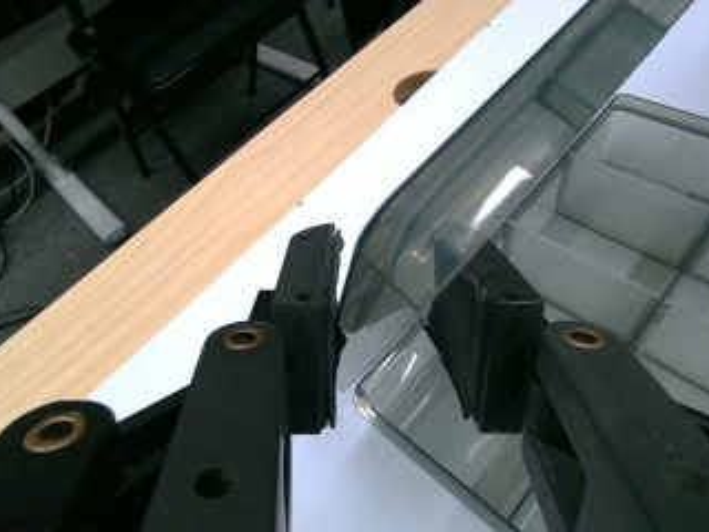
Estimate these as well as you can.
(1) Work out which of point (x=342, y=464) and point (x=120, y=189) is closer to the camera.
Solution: point (x=342, y=464)
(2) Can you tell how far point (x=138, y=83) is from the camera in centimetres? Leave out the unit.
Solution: 88.7
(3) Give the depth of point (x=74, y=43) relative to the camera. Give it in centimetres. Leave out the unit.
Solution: 95.5
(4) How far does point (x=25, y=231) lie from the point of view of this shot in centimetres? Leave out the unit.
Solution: 131.0
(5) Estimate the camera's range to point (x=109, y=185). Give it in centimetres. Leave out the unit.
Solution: 137.1
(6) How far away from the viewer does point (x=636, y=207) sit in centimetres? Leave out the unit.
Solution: 21.0
